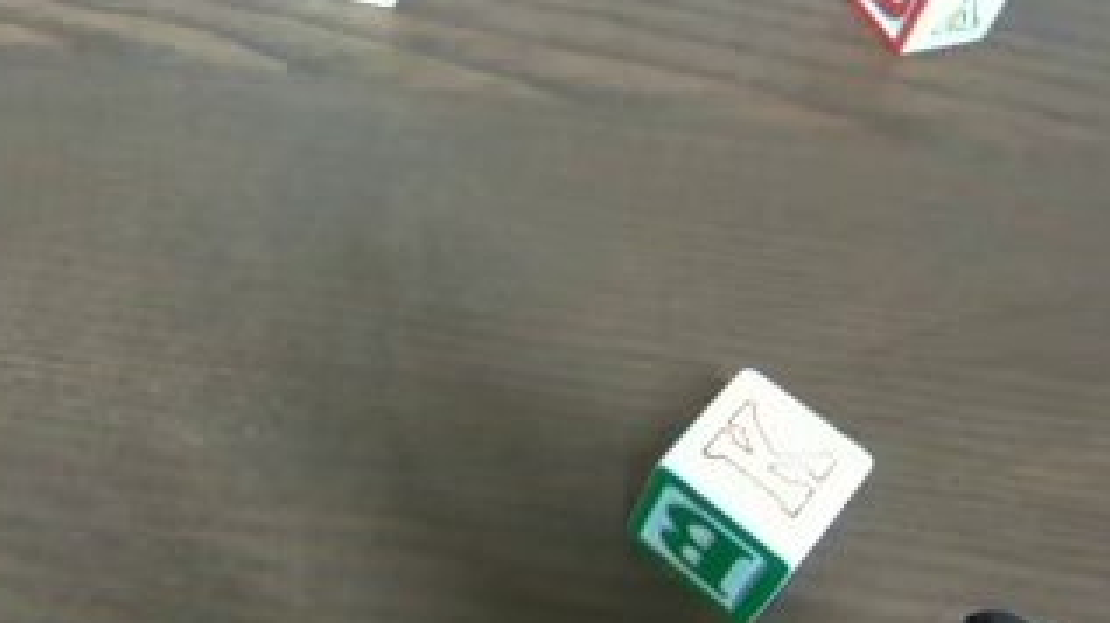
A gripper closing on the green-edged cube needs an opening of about 3.0 cm.
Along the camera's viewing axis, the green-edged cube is 20.3 cm out.
